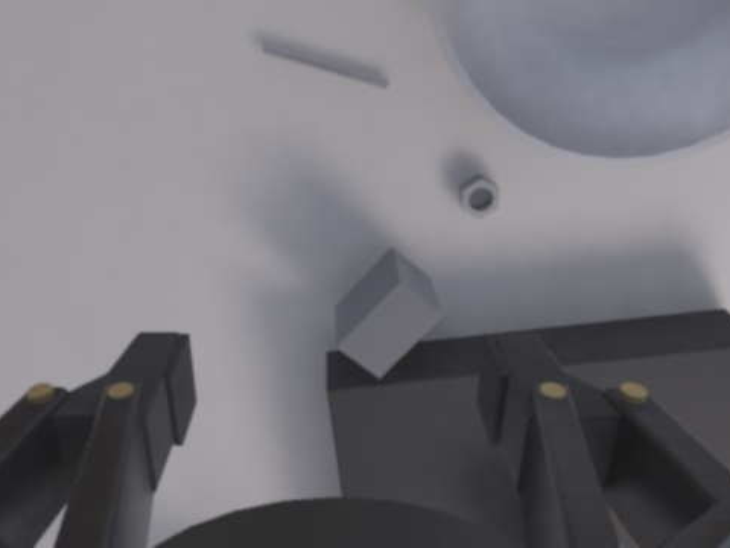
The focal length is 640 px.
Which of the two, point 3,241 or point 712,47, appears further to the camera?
point 3,241

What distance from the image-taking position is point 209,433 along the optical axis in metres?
0.270

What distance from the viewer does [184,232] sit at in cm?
23.1

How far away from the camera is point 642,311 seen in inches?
10.11

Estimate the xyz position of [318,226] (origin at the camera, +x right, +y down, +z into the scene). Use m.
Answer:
(-0.017, -0.018, 0.233)

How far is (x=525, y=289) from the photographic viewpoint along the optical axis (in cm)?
25.0

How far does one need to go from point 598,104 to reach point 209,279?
0.148 meters

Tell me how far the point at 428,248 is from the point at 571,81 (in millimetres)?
75

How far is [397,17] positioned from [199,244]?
0.105 metres

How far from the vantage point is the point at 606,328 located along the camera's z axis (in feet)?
0.827

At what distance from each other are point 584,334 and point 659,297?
34 millimetres

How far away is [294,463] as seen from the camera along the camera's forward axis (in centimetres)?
28.0

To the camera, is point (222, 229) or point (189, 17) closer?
point (189, 17)

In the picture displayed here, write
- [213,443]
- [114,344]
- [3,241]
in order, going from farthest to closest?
[213,443]
[114,344]
[3,241]

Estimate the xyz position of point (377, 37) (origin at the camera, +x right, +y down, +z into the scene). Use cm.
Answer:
(0.4, -7.6, 20.7)

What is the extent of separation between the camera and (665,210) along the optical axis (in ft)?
0.784

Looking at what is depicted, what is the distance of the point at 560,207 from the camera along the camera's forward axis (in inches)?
9.29

